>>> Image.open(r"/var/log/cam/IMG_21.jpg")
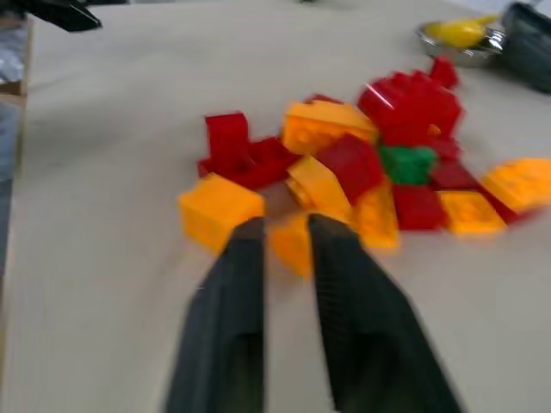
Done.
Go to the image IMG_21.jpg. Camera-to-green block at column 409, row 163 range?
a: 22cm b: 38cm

a

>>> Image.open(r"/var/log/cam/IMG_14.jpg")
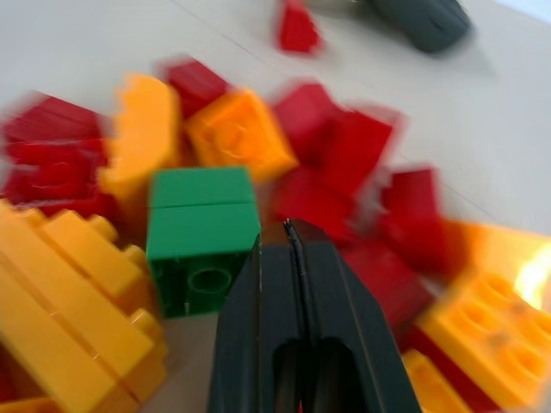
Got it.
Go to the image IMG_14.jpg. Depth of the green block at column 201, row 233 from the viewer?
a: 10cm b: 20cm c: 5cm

a

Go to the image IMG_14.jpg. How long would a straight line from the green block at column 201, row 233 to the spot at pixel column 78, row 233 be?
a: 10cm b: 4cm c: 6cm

b

